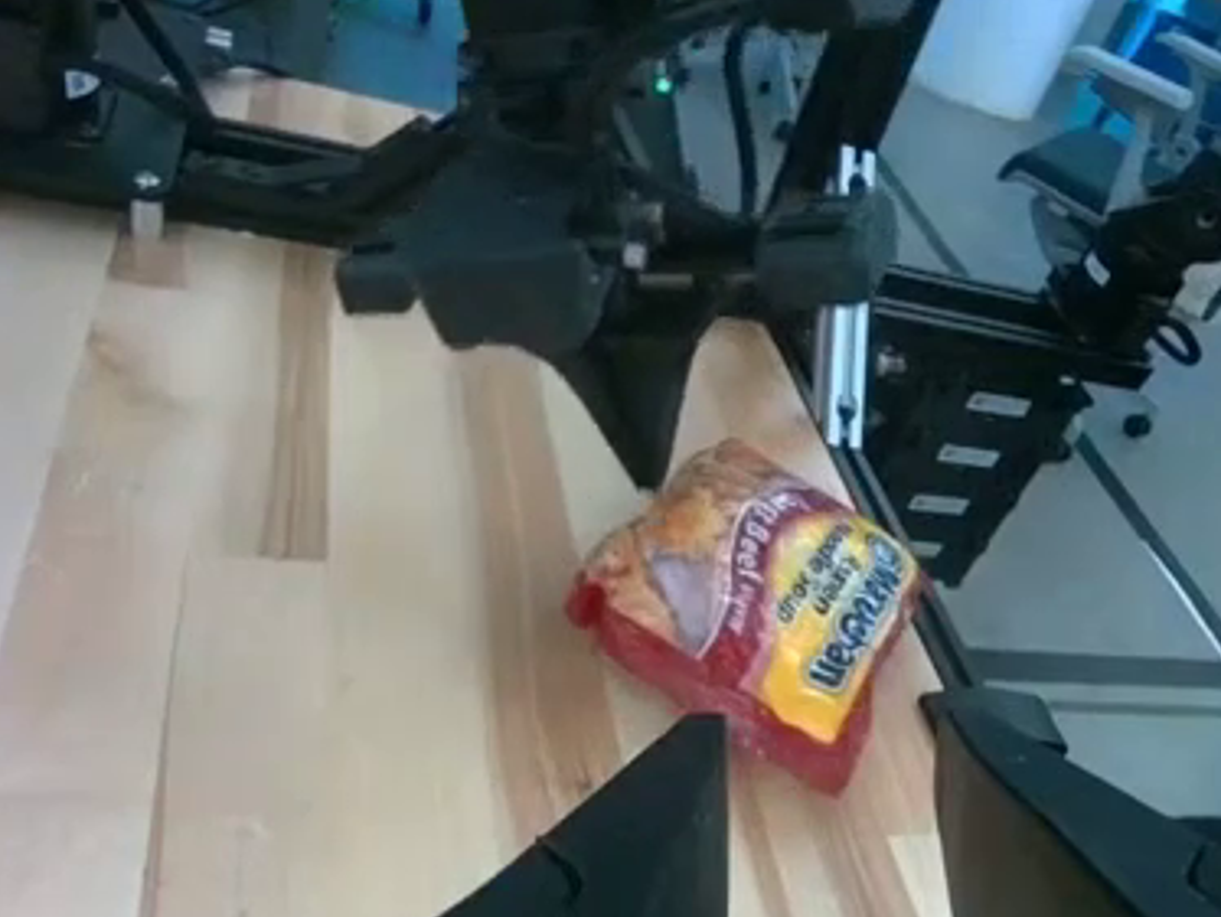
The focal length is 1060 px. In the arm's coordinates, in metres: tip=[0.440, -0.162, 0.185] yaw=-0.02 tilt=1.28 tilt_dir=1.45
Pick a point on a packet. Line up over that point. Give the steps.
Packet: pixel (745, 598)
Going straight down, the gripper lands: below the image
Error right in the image ≈ 0.033 m
Error up in the image ≈ 0.206 m
Image right, in the arm's axes = (cos(yaw), sin(yaw)) = (cos(-0.02), sin(-0.02)) = (1.000, -0.020)
Image up, in the arm's axes = (-sin(yaw), cos(yaw)) = (0.020, 1.000)
Move = error right × image right + error up × image up = 0.033 × (1.000, -0.020) + 0.206 × (0.020, 1.000) = (0.037, 0.205) m
New position = tip + move = (0.440, -0.162) + (0.037, 0.205) = (0.477, 0.043) m
Distance to move = √(0.037² + 0.205²) = 0.208 m
Already lined up (within 0.02 m)? 0.208 ≥ 0.02, so no
